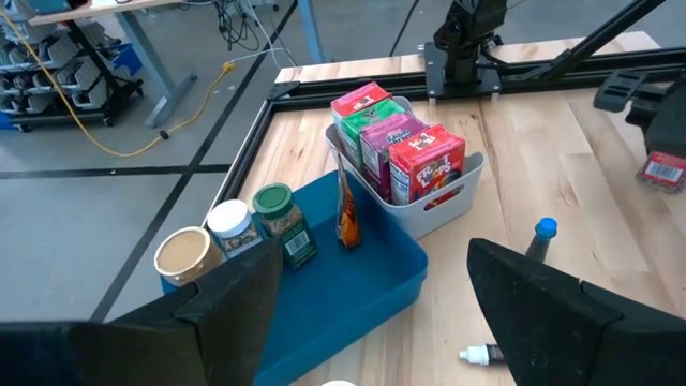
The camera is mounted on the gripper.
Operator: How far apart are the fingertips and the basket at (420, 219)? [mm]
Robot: 306 mm.
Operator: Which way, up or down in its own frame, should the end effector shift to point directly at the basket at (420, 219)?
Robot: Down.
